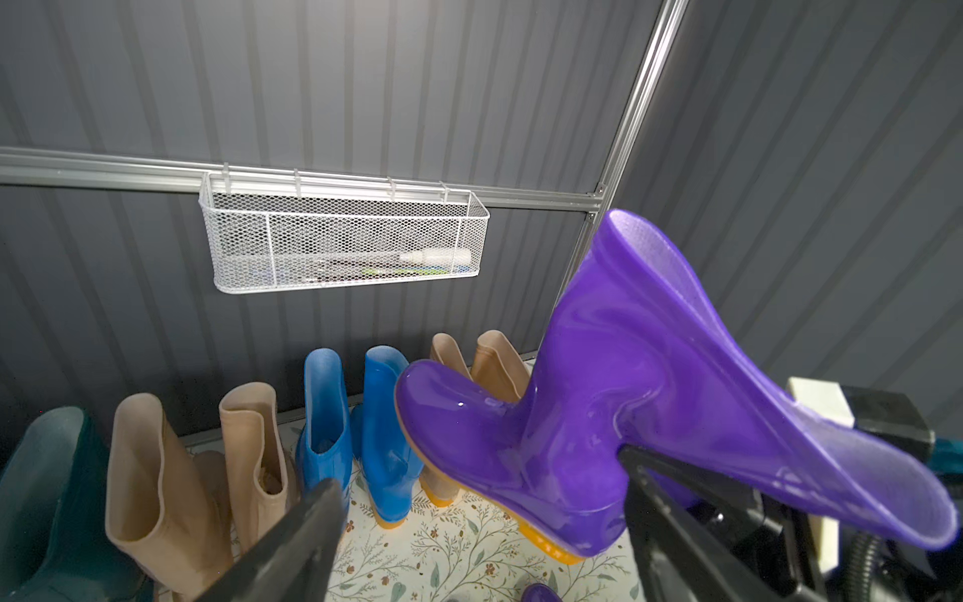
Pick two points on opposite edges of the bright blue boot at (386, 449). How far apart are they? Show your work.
Physical size ~ 29.0 cm
Edges: (371, 348), (398, 525)
Apparent size = sqrt((398 - 371)**2 + (525 - 348)**2) = 179 px
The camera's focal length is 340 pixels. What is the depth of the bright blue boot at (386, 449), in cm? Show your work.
Depth = focal length * physical size / apparent size = 340 * 29.0 / 179 = 55.1 cm
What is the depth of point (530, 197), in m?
0.727
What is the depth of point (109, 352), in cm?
51.3
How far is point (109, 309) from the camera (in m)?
0.486
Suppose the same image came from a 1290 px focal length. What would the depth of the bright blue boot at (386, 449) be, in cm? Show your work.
Depth = focal length * physical size / apparent size = 1290 * 29.0 / 179 = 209.0 cm
